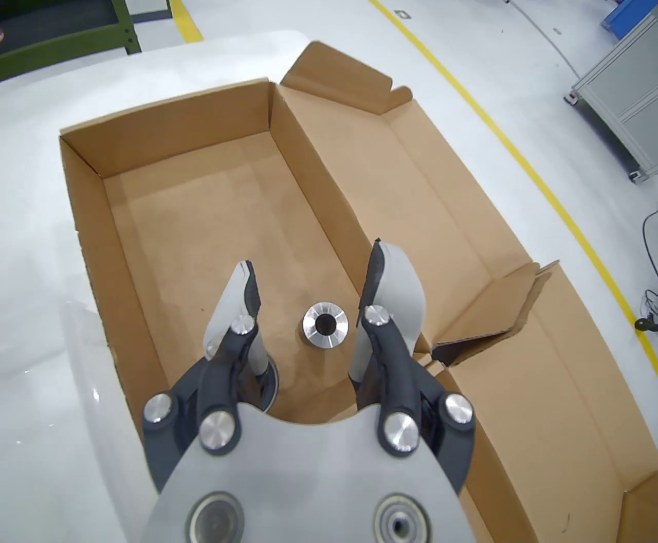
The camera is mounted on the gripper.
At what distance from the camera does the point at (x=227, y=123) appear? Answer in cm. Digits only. 28.3
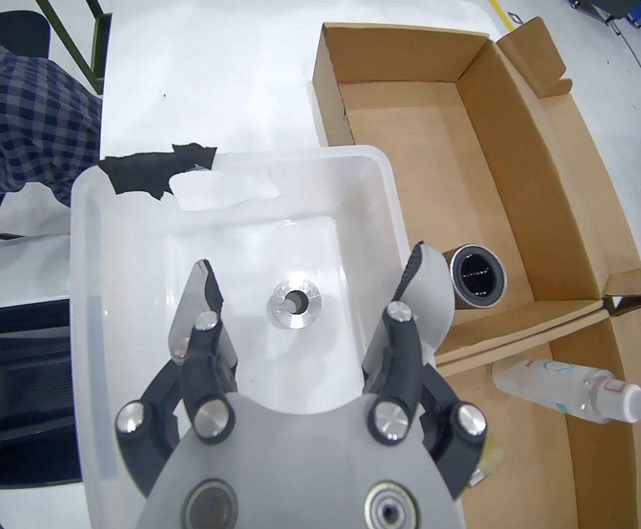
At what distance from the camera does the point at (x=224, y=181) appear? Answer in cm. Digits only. 16.3
